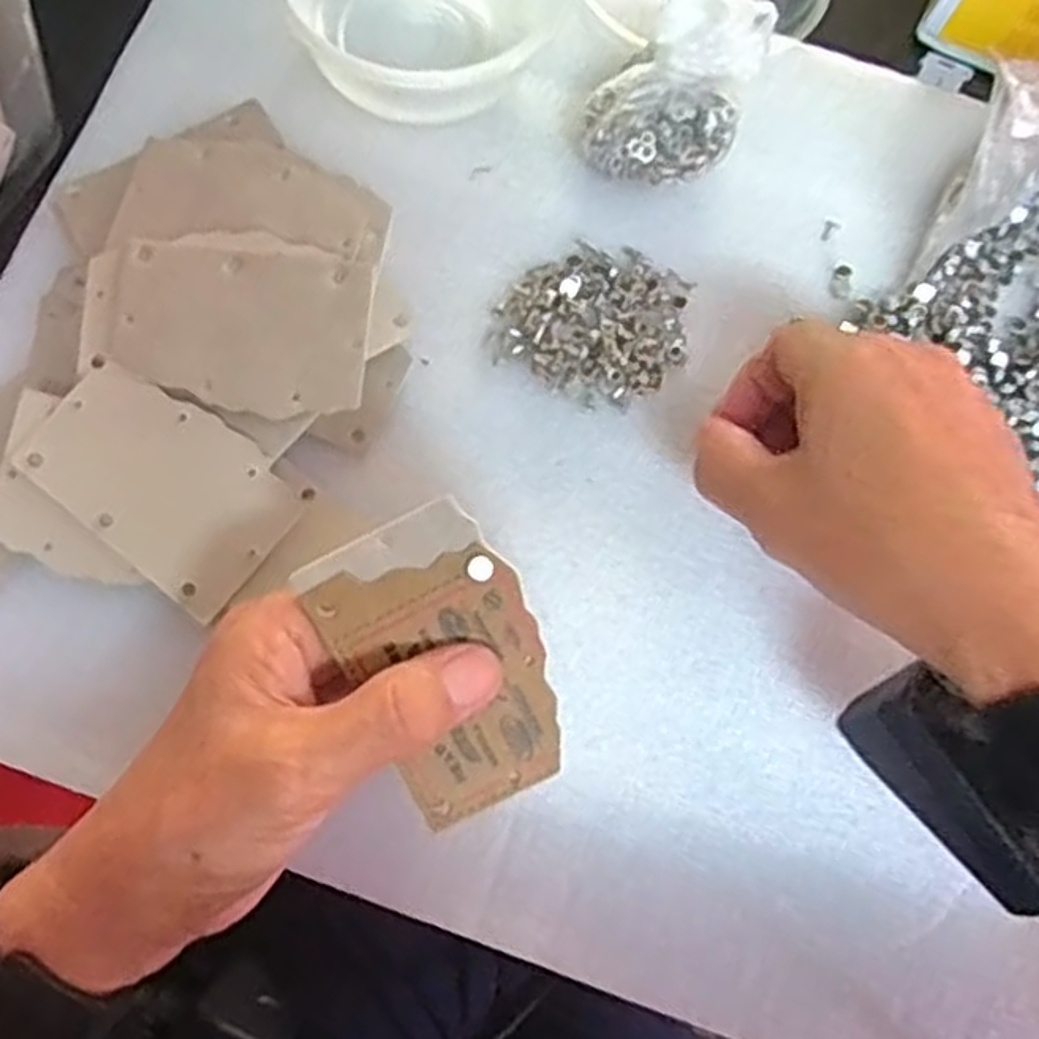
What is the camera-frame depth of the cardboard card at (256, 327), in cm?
34.0
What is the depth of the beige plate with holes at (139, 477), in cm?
33.6
